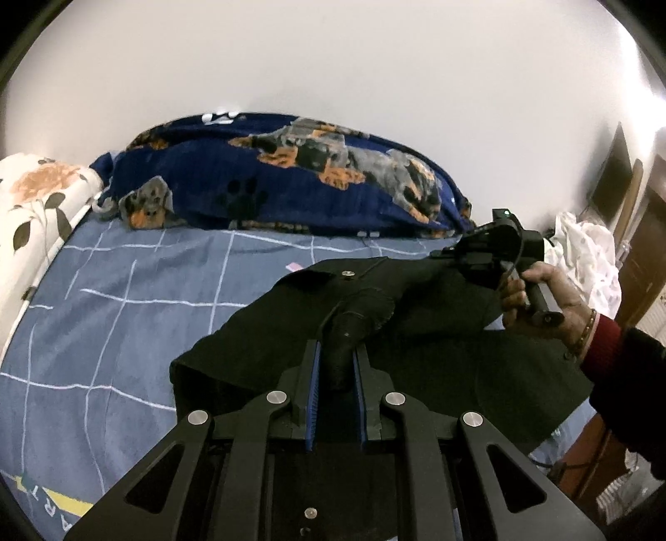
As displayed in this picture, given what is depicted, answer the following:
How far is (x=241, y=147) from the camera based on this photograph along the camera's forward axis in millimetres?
355

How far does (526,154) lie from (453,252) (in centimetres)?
70.3

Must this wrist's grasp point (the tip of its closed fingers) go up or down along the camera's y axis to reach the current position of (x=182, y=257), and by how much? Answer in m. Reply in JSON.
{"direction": "up", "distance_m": 0.066}

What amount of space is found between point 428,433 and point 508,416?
29.7 cm

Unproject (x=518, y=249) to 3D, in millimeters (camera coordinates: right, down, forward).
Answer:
(245, -44, 273)

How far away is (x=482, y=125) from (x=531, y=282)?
553 mm

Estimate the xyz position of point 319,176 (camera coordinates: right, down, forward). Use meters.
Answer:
(-0.021, -0.167, 0.383)

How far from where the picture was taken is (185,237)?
0.323 m

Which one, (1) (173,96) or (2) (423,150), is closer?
(1) (173,96)

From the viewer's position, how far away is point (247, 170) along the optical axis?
343mm

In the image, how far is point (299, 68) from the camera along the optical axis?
373 mm

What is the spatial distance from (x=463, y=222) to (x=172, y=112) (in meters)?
0.725

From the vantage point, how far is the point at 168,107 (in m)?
0.344

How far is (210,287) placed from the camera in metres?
0.285

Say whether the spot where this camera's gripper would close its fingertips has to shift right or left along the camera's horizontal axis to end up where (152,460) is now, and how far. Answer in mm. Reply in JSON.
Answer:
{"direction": "left", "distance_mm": 48}

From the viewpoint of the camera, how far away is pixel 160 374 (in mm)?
189

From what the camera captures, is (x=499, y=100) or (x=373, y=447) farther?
(x=499, y=100)

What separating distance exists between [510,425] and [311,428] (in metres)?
0.313

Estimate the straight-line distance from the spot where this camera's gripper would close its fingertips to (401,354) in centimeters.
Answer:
17.4

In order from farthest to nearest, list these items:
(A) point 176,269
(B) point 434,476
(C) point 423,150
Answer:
(C) point 423,150
(A) point 176,269
(B) point 434,476

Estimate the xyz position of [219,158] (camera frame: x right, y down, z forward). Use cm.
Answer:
(-17.4, -18.9, 33.4)

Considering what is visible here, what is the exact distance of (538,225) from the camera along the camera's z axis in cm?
91.5

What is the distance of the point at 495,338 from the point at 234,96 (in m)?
0.638

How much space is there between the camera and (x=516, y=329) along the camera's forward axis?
0.839 ft

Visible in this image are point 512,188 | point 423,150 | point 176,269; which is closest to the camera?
point 176,269

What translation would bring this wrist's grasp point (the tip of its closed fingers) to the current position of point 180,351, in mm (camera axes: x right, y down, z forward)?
(-150, 34, 84)

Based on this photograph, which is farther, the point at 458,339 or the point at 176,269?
the point at 458,339
